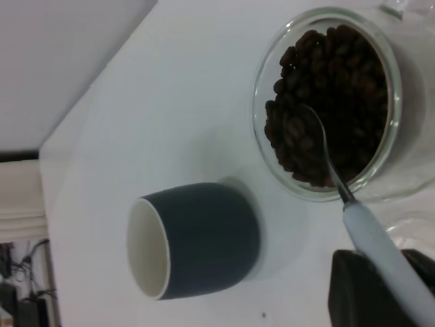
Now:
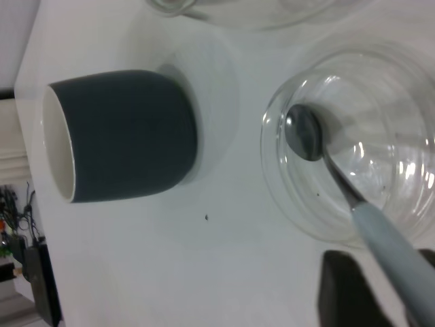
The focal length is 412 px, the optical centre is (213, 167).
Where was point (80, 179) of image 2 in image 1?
[171, 283]
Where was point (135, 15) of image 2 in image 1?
[201, 129]
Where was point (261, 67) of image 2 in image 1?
[331, 202]
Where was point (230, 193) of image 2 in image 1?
[292, 296]
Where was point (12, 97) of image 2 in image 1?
[36, 158]
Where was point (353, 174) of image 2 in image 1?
hidden
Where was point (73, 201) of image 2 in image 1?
[159, 298]
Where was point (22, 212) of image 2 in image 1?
[18, 262]
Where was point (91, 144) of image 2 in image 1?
[183, 254]
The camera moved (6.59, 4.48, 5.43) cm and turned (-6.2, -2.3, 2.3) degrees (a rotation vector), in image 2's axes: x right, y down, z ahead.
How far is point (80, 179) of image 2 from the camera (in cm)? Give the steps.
Same point in image 1: (171, 283)
Lens distortion: small
Without the rotation = (171, 283) rotated by (6.2, 2.3, -2.3) degrees = (192, 237)
Shift in x = 192 − 80 = 112 px
Pixels from centre = 192 − 213 = -21 px
Depth = (focal length × move right − pixels from centre × move ahead) ÷ shift = (412 × 6.59 − (-21) × 5.43) ÷ 112 = (2715.08 − (-114.03)) ÷ 112 = 2829.11 ÷ 112 = 25.3 cm
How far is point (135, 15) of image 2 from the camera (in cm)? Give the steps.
Same point in image 1: (201, 129)
Lens distortion: small
Without the rotation = (201, 129) rotated by (6.2, 2.3, -2.3) degrees = (215, 84)
Shift in x = 215 − 135 = 80 px
Pixels from centre = 215 − 213 = 2 px
Depth = (focal length × move right − pixels from centre × move ahead) ÷ shift = (412 × 6.59 − 2 × 5.43) ÷ 80 = (2715.08 − 10.86) ÷ 80 = 2704.22 ÷ 80 = 33.8 cm
